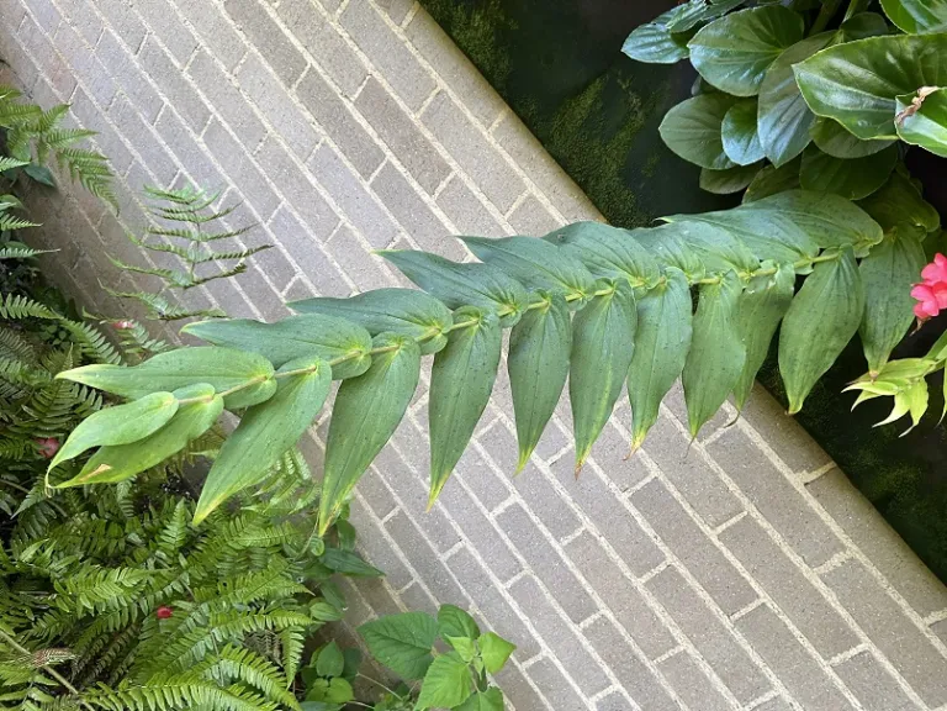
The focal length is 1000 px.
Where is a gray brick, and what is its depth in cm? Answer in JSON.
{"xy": [774, 496], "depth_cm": 121.0}
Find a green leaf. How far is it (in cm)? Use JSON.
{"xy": [183, 373], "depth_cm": 58.0}
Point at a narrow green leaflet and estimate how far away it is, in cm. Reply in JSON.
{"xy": [368, 417], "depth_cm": 63.8}
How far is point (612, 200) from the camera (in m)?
1.21
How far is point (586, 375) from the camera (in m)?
0.72
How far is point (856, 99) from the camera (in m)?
0.77
